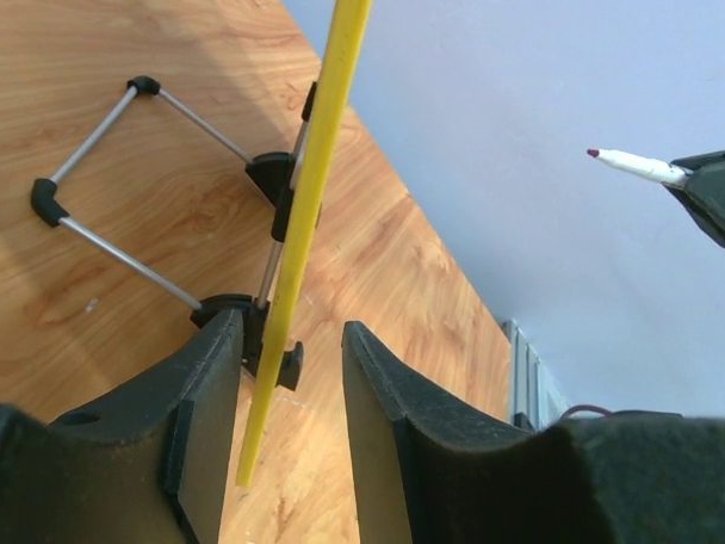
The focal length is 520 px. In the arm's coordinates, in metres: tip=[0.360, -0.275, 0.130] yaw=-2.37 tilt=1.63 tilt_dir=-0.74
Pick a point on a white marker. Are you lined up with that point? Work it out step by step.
White marker: at (657, 171)
Where the gripper would land if lowered vertically: (90, 452)
Error right in the image ≈ 0.143 m
Error up in the image ≈ 0.115 m
Image right, in the arm's axes = (cos(yaw), sin(yaw)) = (cos(-2.37), sin(-2.37)) = (-0.717, -0.697)
Image up, in the arm's axes = (-sin(yaw), cos(yaw)) = (0.697, -0.717)
Move = error right × image right + error up × image up = 0.143 × (-0.717, -0.697) + 0.115 × (0.697, -0.717) = (-0.022, -0.182) m
Target = tip + move = (0.360, -0.275) + (-0.022, -0.182) = (0.338, -0.457) m
Length of the move = √((-0.022)² + (-0.182)²) = 0.183 m
Lined up (within 0.02 m)? 0.183 ≥ 0.02, so no
